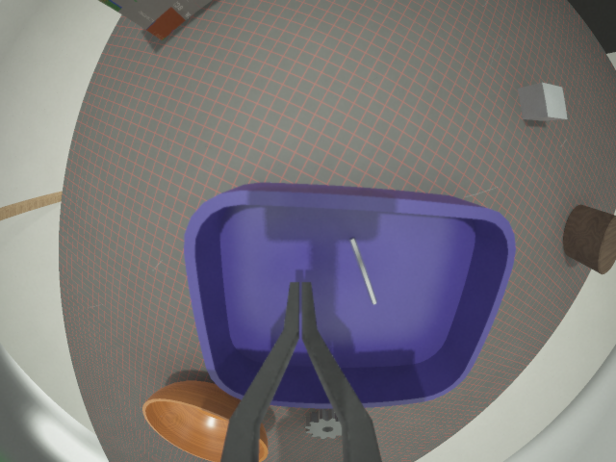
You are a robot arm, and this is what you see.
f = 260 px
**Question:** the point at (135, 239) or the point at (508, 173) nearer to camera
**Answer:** the point at (508, 173)

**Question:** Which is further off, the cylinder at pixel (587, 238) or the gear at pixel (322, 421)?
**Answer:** the gear

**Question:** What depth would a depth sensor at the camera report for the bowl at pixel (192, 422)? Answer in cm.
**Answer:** 19.3cm

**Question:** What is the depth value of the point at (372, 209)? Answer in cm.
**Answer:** 10.6cm

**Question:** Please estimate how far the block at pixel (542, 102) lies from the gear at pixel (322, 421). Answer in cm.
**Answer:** 30.0cm

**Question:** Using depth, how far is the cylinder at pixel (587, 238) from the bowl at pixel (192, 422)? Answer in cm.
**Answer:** 39.9cm

